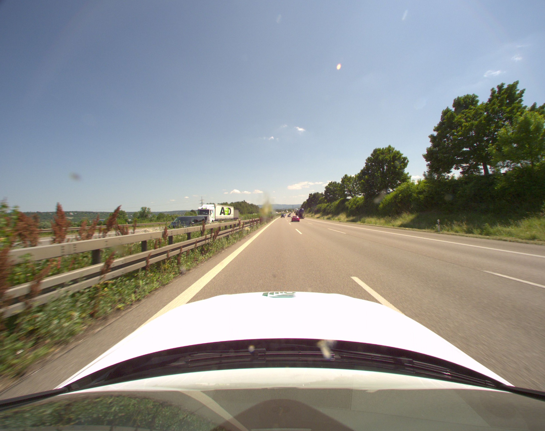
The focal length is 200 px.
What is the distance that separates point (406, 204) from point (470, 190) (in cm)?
1153

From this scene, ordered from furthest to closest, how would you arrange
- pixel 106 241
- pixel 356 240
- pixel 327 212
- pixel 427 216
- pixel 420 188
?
pixel 327 212, pixel 420 188, pixel 427 216, pixel 356 240, pixel 106 241

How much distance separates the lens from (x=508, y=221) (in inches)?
606

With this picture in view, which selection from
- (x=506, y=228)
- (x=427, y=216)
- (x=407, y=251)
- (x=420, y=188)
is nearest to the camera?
(x=407, y=251)

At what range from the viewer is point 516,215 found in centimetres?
1558

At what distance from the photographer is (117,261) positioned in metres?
3.83

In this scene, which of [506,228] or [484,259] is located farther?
[506,228]

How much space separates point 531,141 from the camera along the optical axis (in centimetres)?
1587

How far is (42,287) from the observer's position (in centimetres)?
260

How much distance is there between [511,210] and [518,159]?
4042mm

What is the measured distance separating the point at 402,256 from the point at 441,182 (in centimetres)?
2305

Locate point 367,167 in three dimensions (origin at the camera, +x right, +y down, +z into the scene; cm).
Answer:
(1945, -977, 4334)

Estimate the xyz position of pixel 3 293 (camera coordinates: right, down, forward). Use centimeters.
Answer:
(-324, 93, 242)

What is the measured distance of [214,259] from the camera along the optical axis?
23.8ft

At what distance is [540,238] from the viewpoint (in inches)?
468

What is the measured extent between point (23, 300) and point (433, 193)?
34155mm

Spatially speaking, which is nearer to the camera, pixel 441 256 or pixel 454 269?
pixel 454 269

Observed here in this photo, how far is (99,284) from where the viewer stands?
10.4 ft

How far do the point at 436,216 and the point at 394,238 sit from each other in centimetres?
1510

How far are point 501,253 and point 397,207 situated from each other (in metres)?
26.1

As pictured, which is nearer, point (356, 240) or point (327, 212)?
point (356, 240)

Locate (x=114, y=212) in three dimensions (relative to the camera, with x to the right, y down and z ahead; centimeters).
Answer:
(-327, -4, 411)

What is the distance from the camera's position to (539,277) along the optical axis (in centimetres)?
486
